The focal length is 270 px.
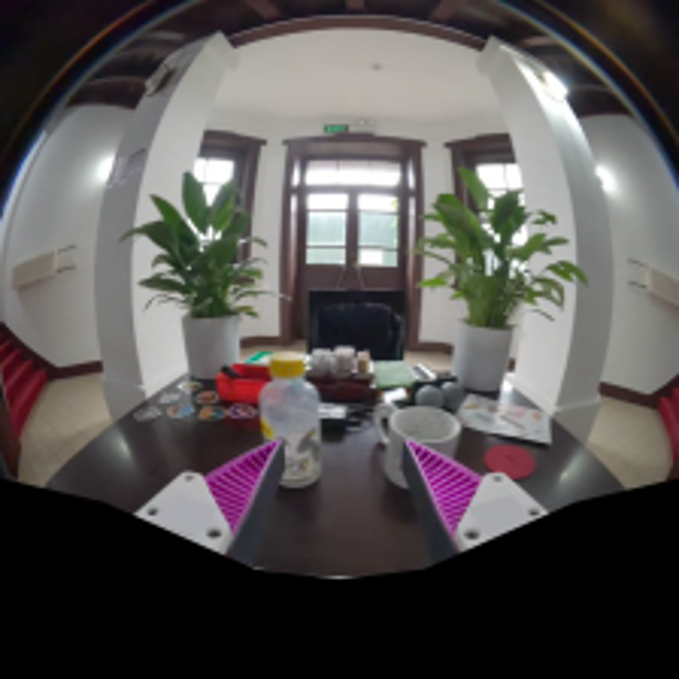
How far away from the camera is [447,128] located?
105.00 inches

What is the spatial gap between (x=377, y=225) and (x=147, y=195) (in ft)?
10.282

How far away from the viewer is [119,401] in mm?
1128

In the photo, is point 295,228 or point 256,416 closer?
point 256,416

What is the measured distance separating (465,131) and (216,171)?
368.9cm

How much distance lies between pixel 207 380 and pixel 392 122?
13.007 feet

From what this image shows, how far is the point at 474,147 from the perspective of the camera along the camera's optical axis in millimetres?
2458

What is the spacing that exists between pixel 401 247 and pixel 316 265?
1238 mm

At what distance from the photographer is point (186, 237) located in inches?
21.48

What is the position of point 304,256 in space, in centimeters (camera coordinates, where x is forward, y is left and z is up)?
(370.1, 51.7, 119.5)

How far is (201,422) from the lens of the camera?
0.424 metres

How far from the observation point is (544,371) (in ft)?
3.430

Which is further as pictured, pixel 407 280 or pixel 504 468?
pixel 407 280

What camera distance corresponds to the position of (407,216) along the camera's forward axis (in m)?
3.368

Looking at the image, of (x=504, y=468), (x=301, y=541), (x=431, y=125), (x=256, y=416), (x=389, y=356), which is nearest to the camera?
(x=301, y=541)

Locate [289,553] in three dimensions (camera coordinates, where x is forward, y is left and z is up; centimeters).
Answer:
(19.3, 5.0, -21.3)

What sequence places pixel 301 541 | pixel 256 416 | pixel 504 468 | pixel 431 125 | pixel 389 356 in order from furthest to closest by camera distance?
pixel 431 125 → pixel 389 356 → pixel 256 416 → pixel 504 468 → pixel 301 541

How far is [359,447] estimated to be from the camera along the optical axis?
391 millimetres

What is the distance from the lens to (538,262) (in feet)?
3.495

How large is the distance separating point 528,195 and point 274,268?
3113 millimetres

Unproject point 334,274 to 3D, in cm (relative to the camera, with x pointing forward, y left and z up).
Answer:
(372.5, 7.7, 91.9)

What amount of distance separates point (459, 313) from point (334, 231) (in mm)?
2098

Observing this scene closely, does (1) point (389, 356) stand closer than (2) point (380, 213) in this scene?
Yes
